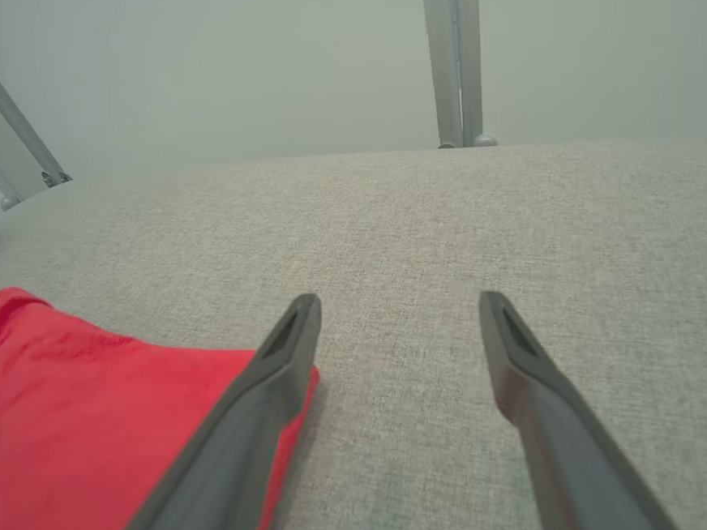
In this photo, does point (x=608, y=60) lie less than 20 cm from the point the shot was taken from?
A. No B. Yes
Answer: A.
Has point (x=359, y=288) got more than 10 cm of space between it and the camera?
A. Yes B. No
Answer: A.
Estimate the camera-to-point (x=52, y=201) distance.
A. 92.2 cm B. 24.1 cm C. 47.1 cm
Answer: C.
